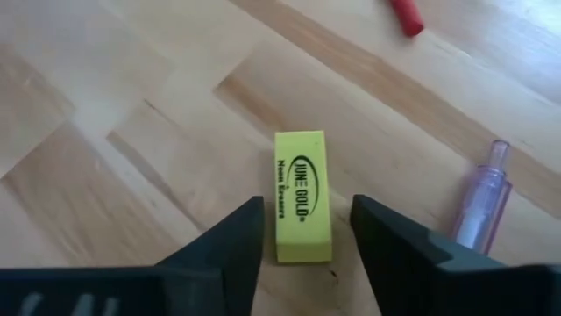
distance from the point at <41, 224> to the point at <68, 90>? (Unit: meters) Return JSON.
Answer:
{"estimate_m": 0.059}
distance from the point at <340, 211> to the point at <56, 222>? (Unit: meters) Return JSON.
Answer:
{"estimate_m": 0.111}
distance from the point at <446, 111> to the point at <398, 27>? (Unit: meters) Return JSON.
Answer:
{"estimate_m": 0.044}
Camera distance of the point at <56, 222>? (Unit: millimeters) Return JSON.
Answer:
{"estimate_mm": 110}
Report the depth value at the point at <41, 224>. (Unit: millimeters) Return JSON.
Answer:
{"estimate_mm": 111}
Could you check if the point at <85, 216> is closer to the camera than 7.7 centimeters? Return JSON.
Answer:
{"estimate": false}
